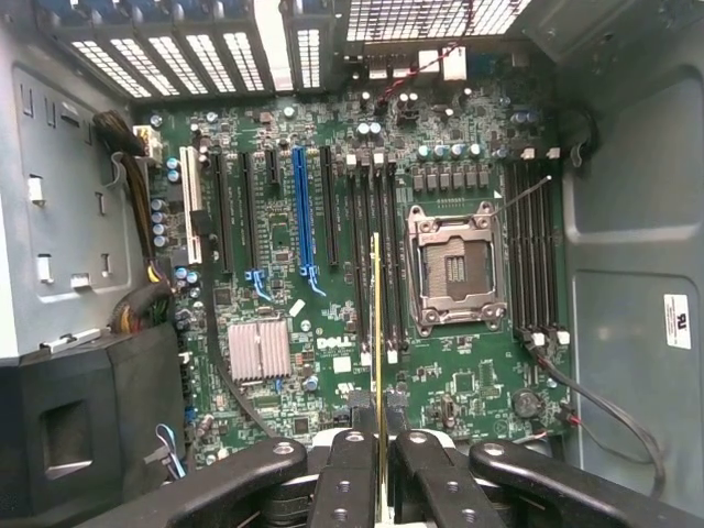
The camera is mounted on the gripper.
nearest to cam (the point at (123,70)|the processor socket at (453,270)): The point at (123,70)
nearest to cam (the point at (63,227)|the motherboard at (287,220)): The point at (63,227)
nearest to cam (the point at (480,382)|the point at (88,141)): The point at (88,141)
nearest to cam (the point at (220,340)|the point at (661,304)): The point at (661,304)
